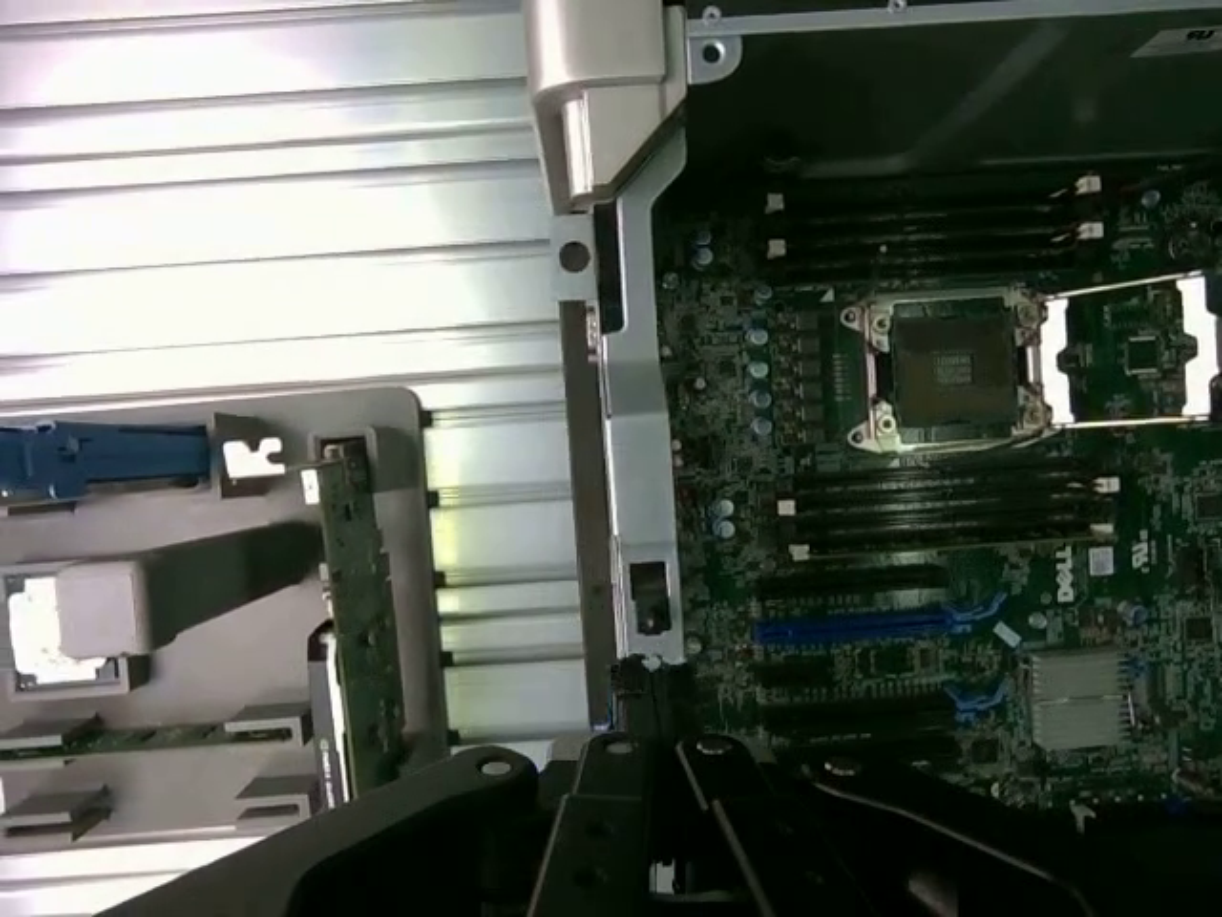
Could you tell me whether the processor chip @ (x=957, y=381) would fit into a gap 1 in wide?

No.

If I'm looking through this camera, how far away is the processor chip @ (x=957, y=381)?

34.8 cm.

